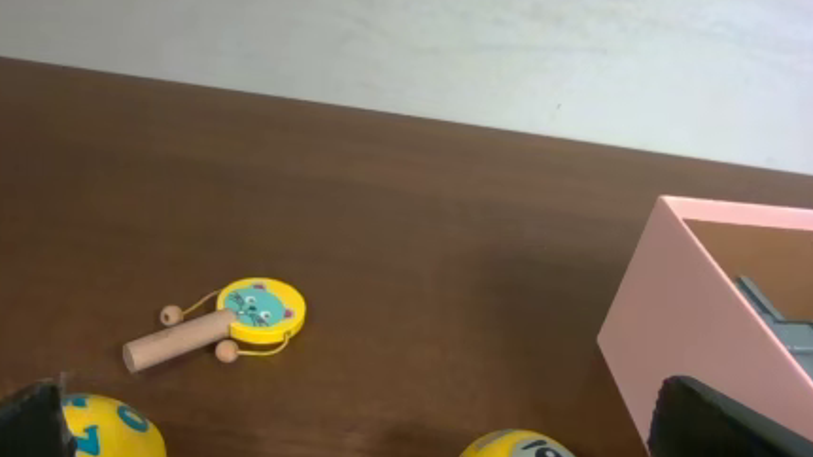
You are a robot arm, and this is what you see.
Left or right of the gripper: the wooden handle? My answer: left.
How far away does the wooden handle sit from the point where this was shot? Approximately 30.7 cm.
